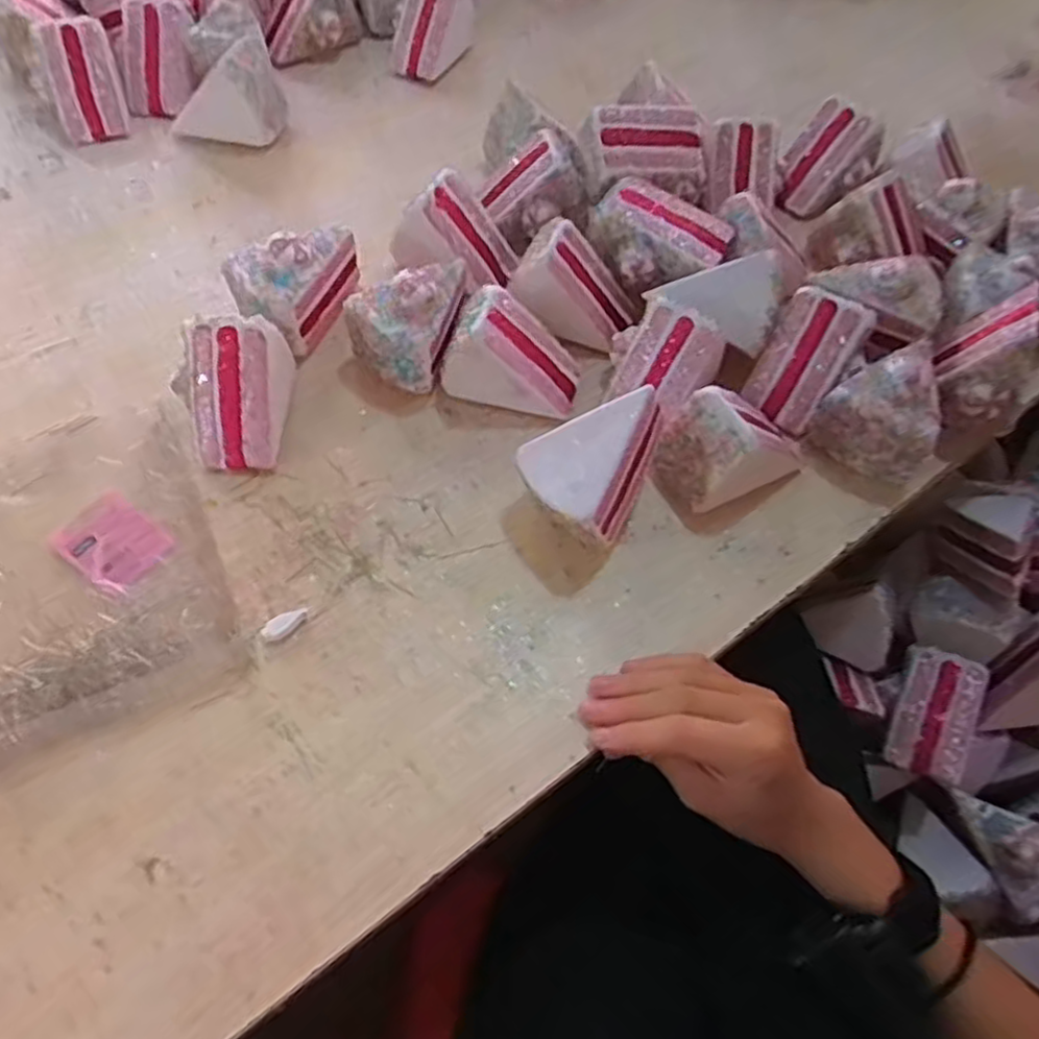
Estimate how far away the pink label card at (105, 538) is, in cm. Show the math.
Edges: (145, 513), (82, 576)
Physical span ≈ 5.1 cm
Apparent span = sqrt((145 - 82)^2 + (576 - 513)^2) = 89 px
Focal length ≈ 750 px
Depth = focal length * physical span / apparent span = 750 * 5.1 / 89 = 43.0 cm
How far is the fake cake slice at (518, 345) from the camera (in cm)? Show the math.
Edges: (445, 350), (579, 383)
Physical span ≈ 8.9 cm
Apparent span = sqrt((579 - 445)^2 + (383 - 350)^2) = 138 px
Depth = focal length * physical span / apparent span = 750 * 8.9 / 138 = 48.4 cm
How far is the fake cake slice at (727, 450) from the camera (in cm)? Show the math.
Edges: (696, 391), (795, 473)
Physical span ≈ 7.9 cm
Apparent span = sqrt((795 - 696)^2 + (473 - 391)^2) = 129 px
Depth = focal length * physical span / apparent span = 750 * 7.9 / 129 = 45.9 cm
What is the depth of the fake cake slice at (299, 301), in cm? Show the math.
Edges: (222, 273), (360, 273)
Physical span ≈ 9.3 cm
Apparent span = 360 - 222 = 138 px
Depth = focal length * physical span / apparent span = 750 * 9.3 / 138 = 50.5 cm
